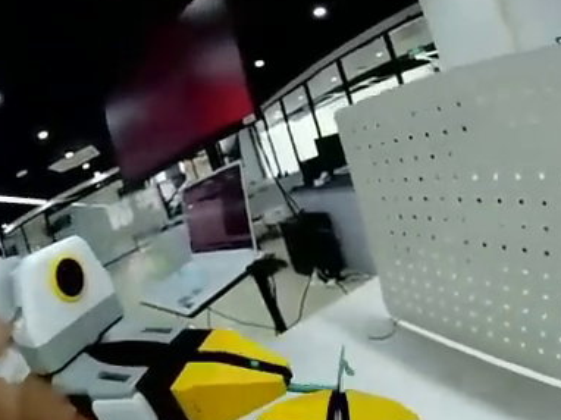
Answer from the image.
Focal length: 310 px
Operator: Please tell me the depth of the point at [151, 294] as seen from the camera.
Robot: about 0.83 m
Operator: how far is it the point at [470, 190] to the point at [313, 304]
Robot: about 2.16 m
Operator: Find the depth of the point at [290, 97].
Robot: about 5.65 m
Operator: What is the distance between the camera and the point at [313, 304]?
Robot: about 2.31 m
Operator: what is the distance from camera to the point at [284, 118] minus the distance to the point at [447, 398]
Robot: about 5.61 m
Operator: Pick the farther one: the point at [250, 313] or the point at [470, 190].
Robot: the point at [250, 313]
